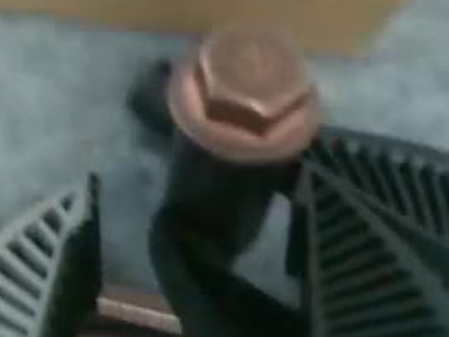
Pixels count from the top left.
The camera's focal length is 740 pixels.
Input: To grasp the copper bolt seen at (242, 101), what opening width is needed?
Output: 2.2cm
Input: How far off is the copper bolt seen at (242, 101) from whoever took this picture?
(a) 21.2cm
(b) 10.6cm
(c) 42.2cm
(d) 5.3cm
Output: (b)
